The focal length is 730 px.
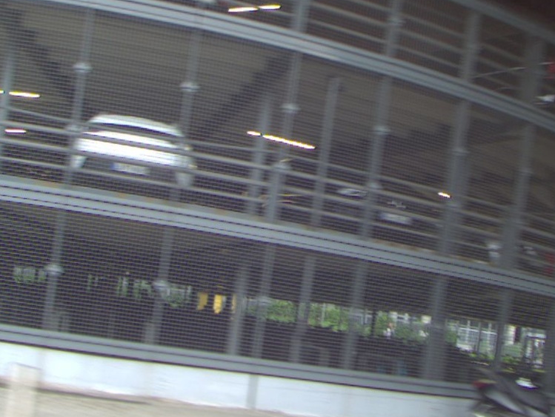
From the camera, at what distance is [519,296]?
46.5 feet

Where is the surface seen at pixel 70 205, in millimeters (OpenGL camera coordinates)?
(-2727, 39, -9523)

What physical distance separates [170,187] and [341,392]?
3.70 m

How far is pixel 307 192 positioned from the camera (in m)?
10.6

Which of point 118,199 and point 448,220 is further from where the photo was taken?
point 448,220

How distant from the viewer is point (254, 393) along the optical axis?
983 cm

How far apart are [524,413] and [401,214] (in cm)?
325

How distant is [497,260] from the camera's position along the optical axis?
1201cm

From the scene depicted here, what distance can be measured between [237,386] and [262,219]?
226 centimetres

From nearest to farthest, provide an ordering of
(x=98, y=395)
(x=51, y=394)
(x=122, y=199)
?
1. (x=51, y=394)
2. (x=98, y=395)
3. (x=122, y=199)

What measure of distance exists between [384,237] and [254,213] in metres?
2.09

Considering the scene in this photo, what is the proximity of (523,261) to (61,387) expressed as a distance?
747 centimetres

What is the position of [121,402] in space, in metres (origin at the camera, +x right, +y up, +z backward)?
(-2.04, -2.42, -9.24)

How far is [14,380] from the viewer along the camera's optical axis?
363 inches

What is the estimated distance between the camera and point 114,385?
9.38 metres

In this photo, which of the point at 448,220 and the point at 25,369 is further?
the point at 448,220

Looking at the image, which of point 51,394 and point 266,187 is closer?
point 51,394

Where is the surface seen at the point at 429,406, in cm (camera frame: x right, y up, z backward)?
(229, -287, -1093)

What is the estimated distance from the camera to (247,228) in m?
10.0

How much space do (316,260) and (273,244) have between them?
2398mm

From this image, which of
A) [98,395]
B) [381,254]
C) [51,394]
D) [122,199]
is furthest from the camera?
[381,254]

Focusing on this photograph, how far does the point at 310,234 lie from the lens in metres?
10.3

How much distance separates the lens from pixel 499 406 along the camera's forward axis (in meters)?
9.74
